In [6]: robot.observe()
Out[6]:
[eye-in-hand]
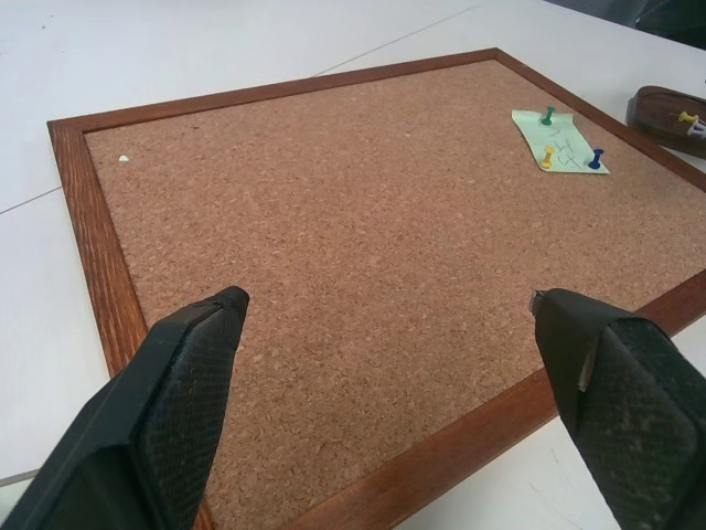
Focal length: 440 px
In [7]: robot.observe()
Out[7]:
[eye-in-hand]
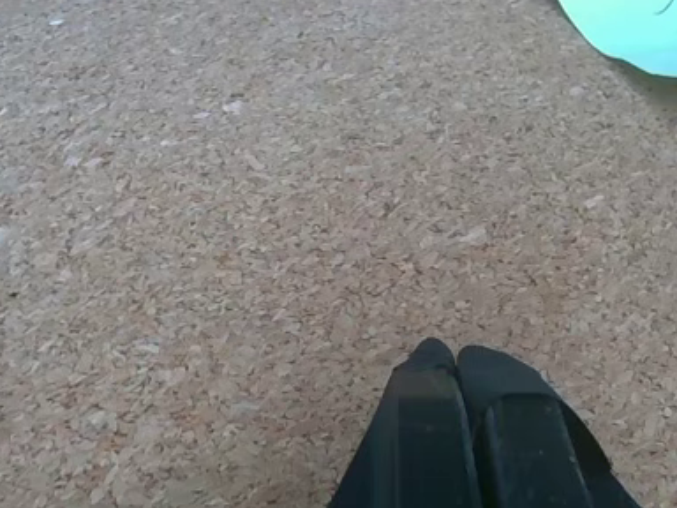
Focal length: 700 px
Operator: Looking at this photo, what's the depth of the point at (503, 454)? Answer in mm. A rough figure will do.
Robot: 66 millimetres
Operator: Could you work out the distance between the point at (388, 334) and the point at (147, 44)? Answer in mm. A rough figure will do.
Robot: 101 millimetres
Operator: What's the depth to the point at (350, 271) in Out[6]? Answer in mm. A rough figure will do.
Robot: 217 millimetres
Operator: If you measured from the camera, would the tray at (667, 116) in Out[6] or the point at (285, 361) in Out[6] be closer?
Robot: the point at (285, 361) in Out[6]
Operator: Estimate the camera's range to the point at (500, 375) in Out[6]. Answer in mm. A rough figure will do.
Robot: 186 millimetres
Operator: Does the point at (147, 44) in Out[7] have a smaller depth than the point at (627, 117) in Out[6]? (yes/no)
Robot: yes
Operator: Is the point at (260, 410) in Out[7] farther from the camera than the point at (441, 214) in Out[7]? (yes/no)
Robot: no
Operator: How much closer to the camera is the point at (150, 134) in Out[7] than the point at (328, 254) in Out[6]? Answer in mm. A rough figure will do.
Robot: 76 millimetres
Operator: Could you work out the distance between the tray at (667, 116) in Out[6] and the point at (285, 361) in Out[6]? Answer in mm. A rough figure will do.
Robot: 398 millimetres
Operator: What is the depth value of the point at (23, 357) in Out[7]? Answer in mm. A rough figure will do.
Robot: 111 millimetres
